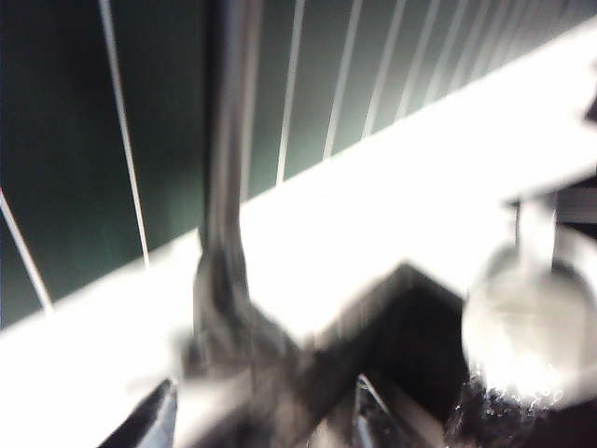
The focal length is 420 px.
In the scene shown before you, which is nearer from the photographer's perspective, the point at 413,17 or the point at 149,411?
the point at 149,411

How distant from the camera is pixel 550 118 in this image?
80.6cm

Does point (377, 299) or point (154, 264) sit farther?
point (377, 299)

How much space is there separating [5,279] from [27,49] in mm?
145

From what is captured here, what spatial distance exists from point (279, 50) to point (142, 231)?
0.599 ft

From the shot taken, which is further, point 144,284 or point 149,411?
point 144,284

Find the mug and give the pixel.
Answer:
(527, 322)

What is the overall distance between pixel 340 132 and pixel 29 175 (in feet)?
1.072

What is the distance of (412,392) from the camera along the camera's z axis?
0.554m

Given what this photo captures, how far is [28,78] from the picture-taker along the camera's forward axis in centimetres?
21.8

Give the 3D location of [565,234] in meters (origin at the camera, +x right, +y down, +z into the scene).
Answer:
(0.155, 0.006, 0.254)

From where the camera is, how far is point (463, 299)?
43.9 centimetres

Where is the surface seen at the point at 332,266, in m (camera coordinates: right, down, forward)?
(0.028, 0.044, 0.454)

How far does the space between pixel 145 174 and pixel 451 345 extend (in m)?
0.369

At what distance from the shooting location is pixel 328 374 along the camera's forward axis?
17.06 inches

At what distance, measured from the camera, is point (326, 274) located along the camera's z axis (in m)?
0.445

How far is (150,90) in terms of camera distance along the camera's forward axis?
278mm

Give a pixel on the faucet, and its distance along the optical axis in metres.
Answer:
(229, 140), 0.229 metres

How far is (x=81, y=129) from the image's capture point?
25.4 centimetres
